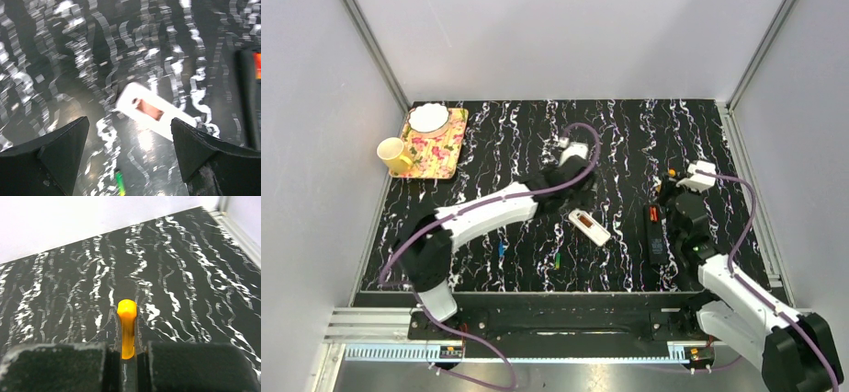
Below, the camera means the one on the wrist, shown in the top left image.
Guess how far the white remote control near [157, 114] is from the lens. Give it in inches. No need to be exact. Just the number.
10
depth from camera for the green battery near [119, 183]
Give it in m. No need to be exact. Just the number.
0.27
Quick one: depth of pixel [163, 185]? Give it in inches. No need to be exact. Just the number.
11
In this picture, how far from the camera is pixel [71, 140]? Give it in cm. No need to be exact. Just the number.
11
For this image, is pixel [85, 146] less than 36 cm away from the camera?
Yep.
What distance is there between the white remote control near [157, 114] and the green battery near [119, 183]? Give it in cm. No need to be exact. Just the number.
14
